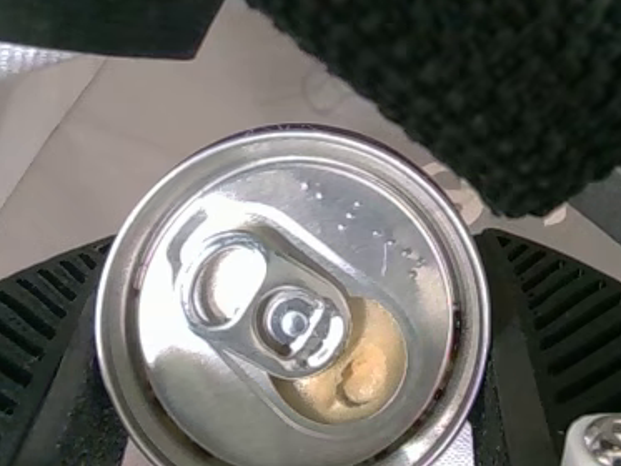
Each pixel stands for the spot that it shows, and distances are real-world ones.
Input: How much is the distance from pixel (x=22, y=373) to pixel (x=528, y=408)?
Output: 6 centimetres
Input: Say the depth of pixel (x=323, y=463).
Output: 9 centimetres
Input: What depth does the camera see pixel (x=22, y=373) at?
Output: 9 centimetres
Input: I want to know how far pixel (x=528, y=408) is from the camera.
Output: 8 centimetres
